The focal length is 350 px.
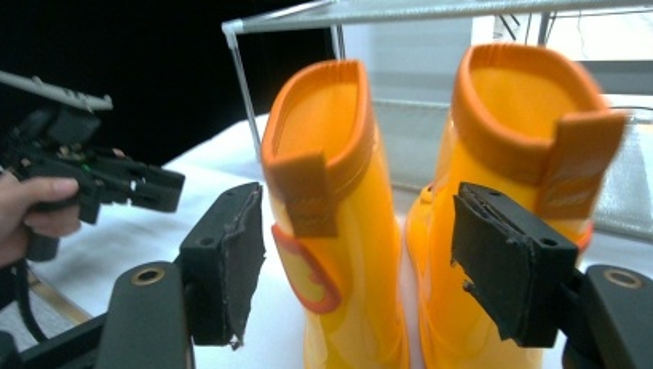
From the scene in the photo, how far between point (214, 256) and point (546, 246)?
64 millimetres

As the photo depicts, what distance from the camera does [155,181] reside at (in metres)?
0.368

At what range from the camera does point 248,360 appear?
0.255m

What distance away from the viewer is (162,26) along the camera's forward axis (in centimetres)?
121.3

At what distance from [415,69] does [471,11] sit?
165.3cm

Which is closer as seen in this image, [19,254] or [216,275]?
[216,275]

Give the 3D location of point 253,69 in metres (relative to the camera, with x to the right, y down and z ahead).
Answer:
(-0.326, -0.510, 1.542)

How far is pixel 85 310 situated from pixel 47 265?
10.8 cm

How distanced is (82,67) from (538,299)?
1.323 metres

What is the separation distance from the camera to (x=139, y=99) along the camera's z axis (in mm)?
1215

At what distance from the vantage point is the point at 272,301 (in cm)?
29.8

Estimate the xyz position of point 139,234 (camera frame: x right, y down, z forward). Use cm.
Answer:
(-21.9, 5.8, 40.5)

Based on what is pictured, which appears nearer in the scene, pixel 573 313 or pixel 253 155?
pixel 573 313

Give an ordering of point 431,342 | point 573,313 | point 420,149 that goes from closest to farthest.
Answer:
point 573,313, point 431,342, point 420,149

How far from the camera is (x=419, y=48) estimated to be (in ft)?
5.797

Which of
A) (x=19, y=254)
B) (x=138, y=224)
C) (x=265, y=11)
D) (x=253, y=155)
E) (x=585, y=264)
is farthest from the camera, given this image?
(x=265, y=11)

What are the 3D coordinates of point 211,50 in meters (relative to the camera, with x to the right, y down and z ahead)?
(-0.461, -0.539, 1.393)

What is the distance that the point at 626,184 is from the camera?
1.180 feet

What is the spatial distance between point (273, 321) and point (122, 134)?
1.168m

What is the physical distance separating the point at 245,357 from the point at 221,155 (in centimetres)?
36.7

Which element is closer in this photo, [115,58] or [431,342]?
[431,342]

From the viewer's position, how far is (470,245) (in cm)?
9.1

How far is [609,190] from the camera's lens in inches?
13.99
